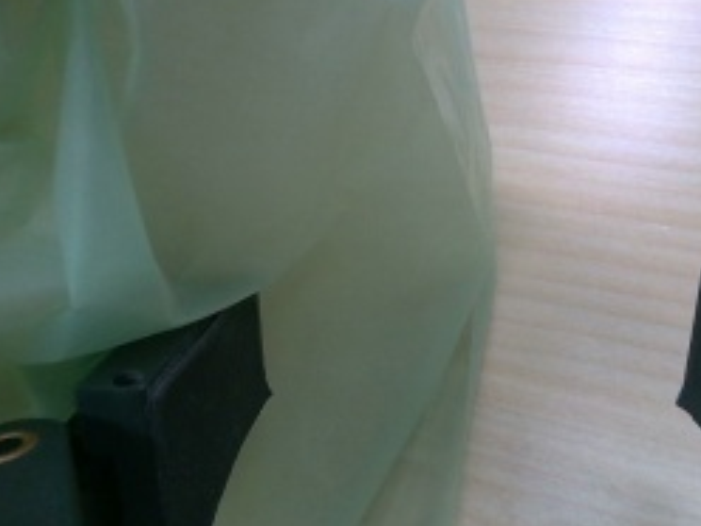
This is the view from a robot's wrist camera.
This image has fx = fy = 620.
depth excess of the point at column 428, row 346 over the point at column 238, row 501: 3.4 centimeters
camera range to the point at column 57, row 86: 7.2 centimeters
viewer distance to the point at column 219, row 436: 8.3 centimeters
